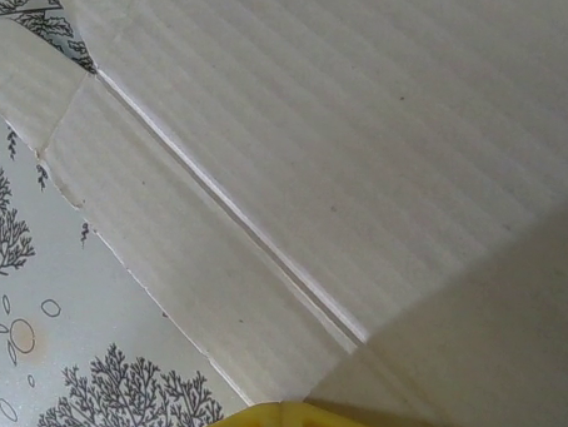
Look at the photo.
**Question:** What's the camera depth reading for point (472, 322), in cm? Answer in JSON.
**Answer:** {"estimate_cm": 8}

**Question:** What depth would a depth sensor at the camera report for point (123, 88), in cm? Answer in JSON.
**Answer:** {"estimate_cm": 11}

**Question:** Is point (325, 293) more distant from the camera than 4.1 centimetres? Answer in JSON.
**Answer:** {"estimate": true}

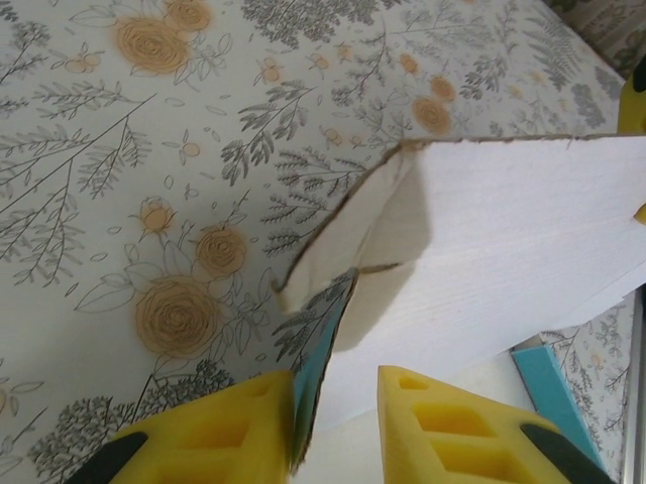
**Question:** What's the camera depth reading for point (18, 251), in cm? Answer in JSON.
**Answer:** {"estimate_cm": 18}

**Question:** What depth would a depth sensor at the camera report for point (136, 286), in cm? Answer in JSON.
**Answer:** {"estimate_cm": 19}

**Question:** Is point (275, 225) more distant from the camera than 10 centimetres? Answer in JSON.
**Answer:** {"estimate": true}

